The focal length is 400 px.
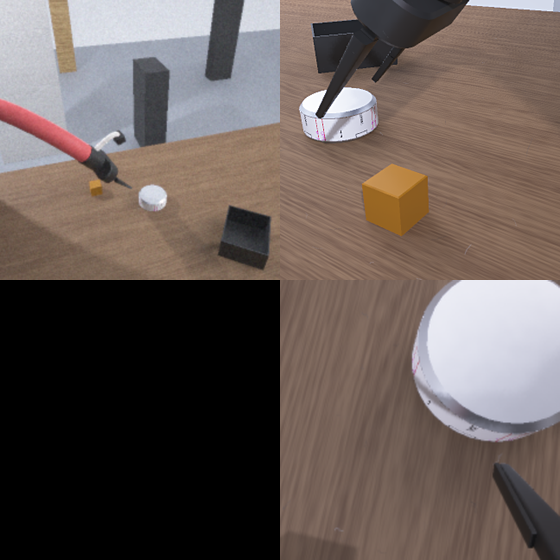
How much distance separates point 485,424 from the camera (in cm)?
18.7

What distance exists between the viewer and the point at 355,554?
0.201m

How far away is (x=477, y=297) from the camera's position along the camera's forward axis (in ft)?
0.644

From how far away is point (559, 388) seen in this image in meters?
0.192
